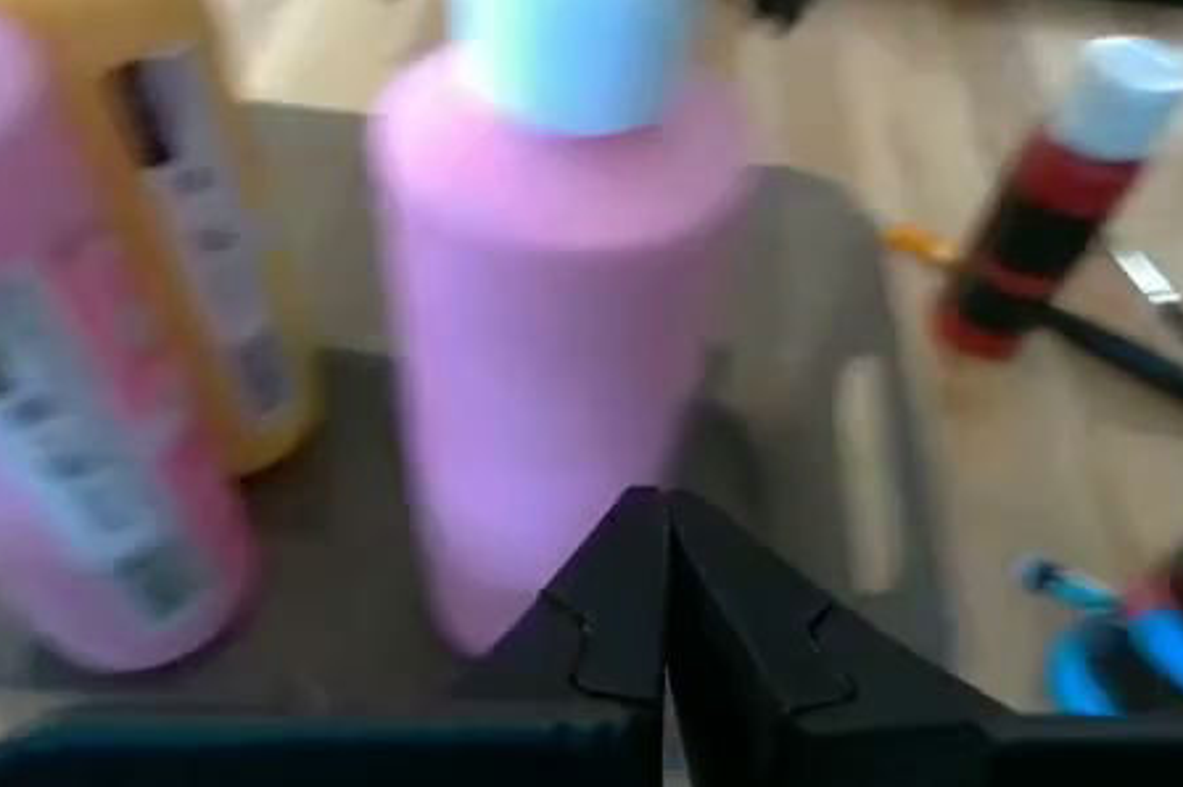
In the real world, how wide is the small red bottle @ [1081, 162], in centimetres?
2.9 cm
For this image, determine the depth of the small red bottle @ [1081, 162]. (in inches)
9.0 in
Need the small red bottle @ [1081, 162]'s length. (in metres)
0.101 m
